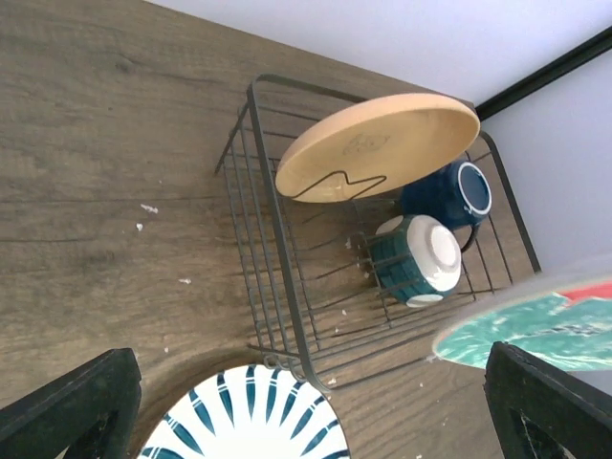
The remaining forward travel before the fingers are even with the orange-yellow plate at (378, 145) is 0.315 m.
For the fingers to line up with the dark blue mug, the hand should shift 0.170 m to the right.
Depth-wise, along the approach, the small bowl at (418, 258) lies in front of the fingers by 0.291 m.
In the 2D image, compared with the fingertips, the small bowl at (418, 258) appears higher.
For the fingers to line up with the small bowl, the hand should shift 0.119 m to the right.
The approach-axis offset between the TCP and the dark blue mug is 0.364 m.
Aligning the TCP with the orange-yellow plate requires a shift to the right.
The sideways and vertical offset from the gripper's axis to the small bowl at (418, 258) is 0.119 m to the right and 0.128 m down.
